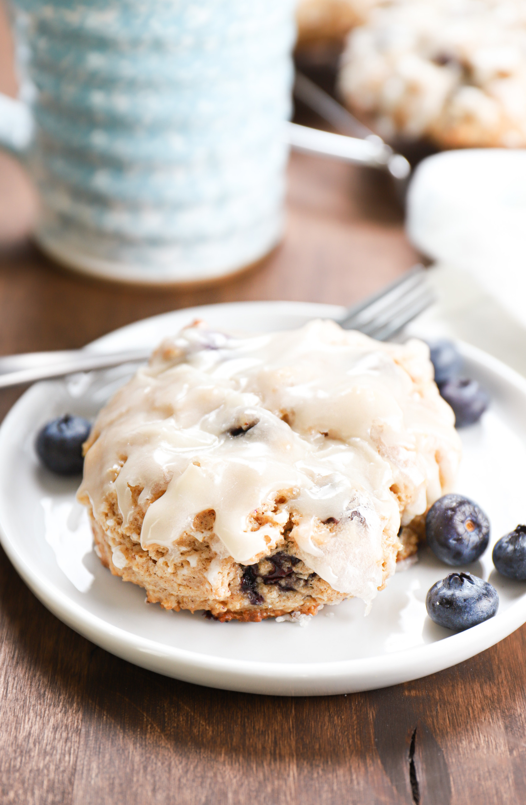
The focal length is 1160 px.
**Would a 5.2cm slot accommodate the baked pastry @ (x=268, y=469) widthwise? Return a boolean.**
False

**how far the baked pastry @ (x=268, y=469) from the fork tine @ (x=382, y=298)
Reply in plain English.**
Measured point to point, the baked pastry @ (x=268, y=469) and the fork tine @ (x=382, y=298) are 10.4cm apart.

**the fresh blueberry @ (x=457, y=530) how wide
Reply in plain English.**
In reality, the fresh blueberry @ (x=457, y=530) is 1.3cm wide.

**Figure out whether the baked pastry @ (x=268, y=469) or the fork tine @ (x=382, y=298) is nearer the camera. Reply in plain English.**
Of the baked pastry @ (x=268, y=469) and the fork tine @ (x=382, y=298), the one nearer the lens is the baked pastry.

